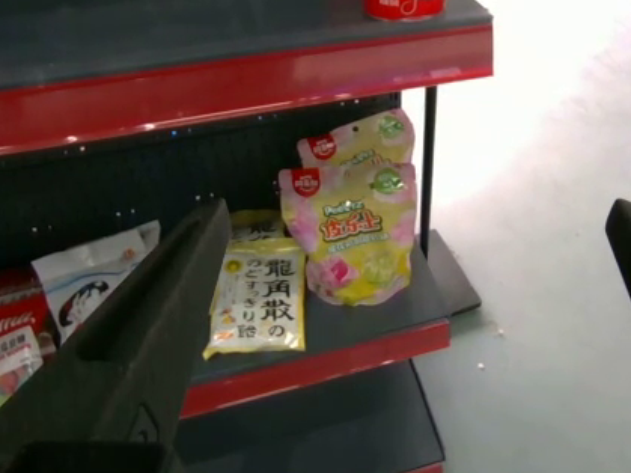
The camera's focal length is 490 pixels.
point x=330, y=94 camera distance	0.38 m.
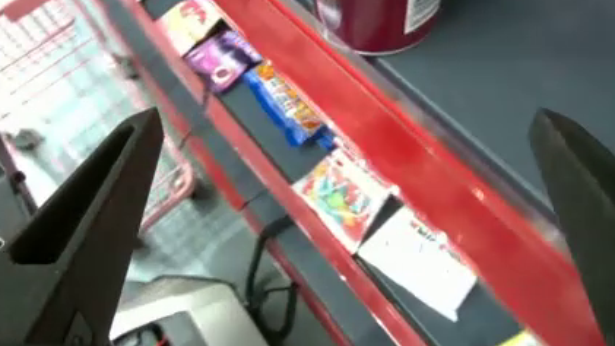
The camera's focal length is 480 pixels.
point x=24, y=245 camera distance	0.08 m.
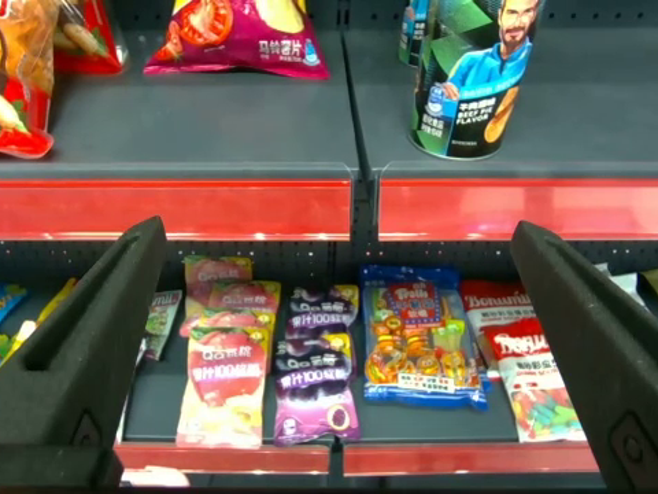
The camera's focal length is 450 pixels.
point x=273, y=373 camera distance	0.63 m.
